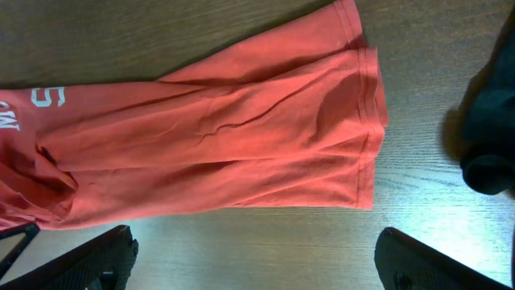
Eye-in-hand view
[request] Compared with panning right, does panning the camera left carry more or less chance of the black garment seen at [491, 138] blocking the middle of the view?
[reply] less
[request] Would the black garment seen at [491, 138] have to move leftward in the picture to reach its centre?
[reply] yes
